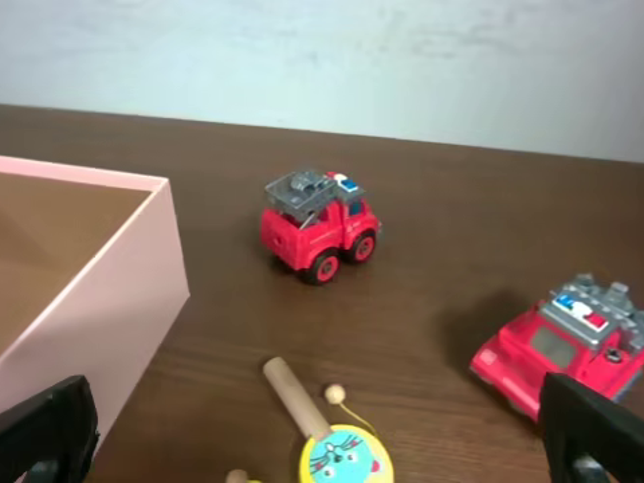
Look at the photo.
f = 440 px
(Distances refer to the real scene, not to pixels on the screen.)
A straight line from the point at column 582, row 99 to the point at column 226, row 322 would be 52 centimetres long.
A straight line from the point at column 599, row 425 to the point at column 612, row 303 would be 24 centimetres long.
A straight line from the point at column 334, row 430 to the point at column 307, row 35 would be 47 centimetres long.
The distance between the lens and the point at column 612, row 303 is 27 centimetres.
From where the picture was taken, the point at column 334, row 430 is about 25 centimetres away.
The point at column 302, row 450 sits 25 centimetres from the camera.
